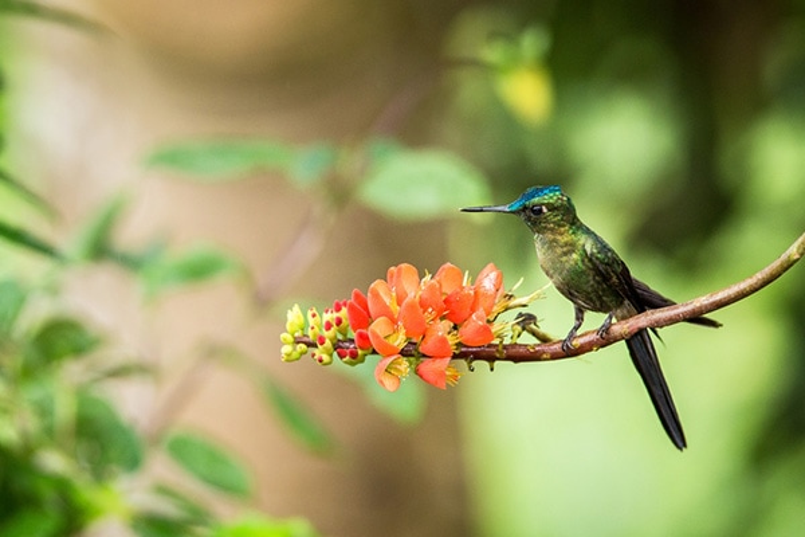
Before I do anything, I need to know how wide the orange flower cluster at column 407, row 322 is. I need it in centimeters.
About 3.9 cm.

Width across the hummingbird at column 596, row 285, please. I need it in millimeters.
Approximately 34 mm.

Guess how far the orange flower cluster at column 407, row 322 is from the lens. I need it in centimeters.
The camera is 56.9 cm from the orange flower cluster at column 407, row 322.

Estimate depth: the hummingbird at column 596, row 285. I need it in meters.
Around 0.616 m.

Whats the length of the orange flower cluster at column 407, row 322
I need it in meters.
It measures roughly 0.086 m.

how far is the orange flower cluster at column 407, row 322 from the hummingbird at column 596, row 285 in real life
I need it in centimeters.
About 8.2 cm, straight-line.

